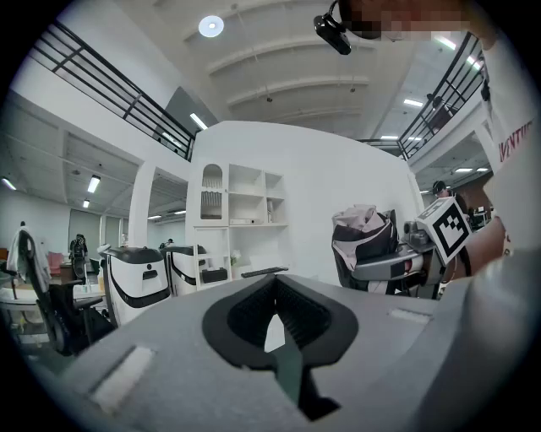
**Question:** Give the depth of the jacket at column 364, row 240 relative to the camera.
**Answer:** Relative to the camera, the jacket at column 364, row 240 sits at a depth of 0.166 meters.

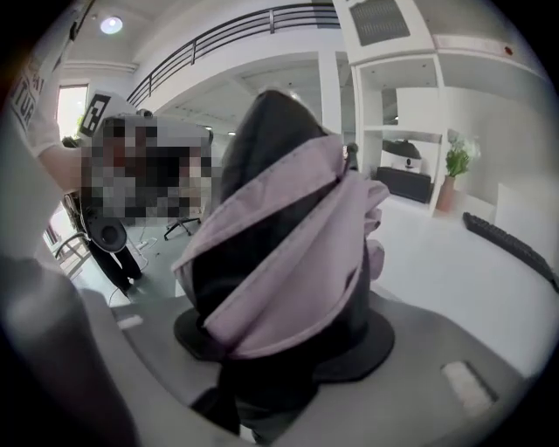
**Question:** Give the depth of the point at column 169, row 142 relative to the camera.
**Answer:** Relative to the camera, the point at column 169, row 142 sits at a depth of 0.106 meters.

